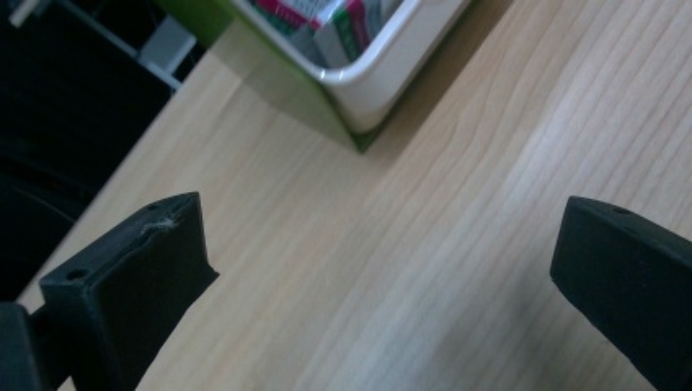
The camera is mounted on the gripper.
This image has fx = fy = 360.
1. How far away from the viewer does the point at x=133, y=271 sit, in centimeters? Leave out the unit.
6.3
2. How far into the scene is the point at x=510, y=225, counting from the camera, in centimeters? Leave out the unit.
13.4
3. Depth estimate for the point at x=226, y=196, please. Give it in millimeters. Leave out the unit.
251
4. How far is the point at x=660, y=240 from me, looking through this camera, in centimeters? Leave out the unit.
6.4
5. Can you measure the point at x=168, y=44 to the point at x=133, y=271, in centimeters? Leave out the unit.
179.7
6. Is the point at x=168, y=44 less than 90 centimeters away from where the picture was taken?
No
